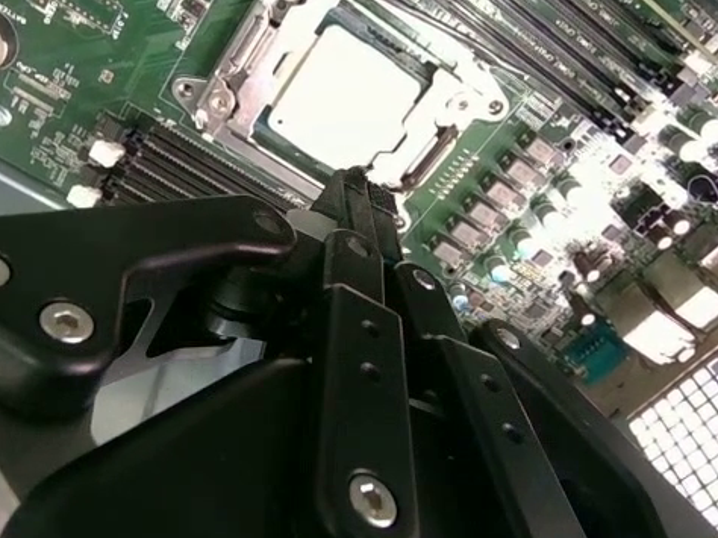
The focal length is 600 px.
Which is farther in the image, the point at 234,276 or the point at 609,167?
the point at 609,167

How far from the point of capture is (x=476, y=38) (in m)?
0.199

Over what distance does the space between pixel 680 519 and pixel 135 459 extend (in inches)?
3.08

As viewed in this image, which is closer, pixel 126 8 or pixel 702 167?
pixel 126 8

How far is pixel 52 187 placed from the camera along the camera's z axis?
22.0cm

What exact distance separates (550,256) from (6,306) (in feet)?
0.713

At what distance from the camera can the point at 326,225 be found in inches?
5.51

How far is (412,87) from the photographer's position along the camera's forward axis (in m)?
0.201

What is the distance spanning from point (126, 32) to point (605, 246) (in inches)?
7.81

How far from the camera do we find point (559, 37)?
20.0 cm

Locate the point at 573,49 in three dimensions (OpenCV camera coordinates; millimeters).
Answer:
(71, -74, 202)

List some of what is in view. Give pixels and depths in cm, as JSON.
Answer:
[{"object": "cpu cover", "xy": [241, 64], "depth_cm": 19.4}, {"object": "chip", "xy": [347, 100], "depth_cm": 20.1}]

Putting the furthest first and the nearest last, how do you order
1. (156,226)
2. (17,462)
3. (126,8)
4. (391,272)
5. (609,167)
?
(609,167) > (126,8) > (391,272) > (156,226) > (17,462)

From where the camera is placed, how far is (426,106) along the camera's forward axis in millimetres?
204

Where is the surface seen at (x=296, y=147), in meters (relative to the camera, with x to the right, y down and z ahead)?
(-0.023, -0.044, 0.214)

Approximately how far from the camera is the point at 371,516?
0.214 feet

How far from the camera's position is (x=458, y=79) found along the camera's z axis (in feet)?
0.662

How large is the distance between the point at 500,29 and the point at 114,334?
17.1 centimetres
